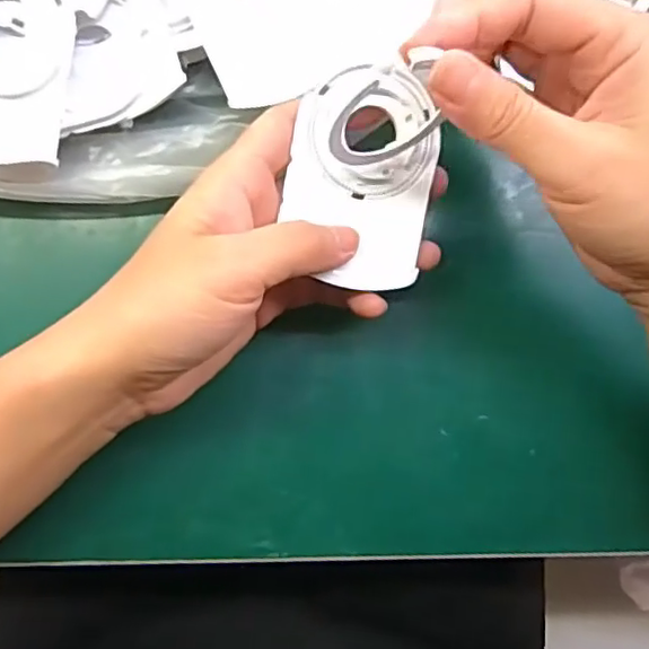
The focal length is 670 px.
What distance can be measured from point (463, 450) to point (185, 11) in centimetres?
22.7

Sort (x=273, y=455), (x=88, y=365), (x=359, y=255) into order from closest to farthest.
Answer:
(x=88, y=365) → (x=359, y=255) → (x=273, y=455)

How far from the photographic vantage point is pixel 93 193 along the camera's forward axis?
0.28 m

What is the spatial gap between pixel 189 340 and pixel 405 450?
13.1 cm

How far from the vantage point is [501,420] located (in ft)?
1.02

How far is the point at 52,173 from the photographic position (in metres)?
0.28

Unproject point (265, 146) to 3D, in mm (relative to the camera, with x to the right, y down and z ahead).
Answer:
(-22, -65, 247)

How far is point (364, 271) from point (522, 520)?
145 mm

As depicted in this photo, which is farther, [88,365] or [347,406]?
[347,406]

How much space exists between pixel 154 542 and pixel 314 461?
7.7cm

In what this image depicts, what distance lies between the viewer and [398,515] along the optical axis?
0.30 metres

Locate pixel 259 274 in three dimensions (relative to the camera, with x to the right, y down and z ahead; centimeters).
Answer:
(-2.1, -1.6, 21.8)

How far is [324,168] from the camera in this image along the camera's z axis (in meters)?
0.26

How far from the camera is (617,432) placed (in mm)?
312

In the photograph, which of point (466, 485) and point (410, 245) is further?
point (466, 485)

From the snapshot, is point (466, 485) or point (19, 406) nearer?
point (19, 406)

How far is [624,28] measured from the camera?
0.696ft

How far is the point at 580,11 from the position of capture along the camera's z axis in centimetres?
21.2

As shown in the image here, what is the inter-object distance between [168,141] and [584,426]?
22.5 centimetres

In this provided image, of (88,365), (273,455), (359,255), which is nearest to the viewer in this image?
(88,365)

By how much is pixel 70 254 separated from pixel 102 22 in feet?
0.32

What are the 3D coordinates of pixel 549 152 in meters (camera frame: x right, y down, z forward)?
(0.070, -0.054, 0.212)

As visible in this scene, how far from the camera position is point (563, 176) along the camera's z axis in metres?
0.21
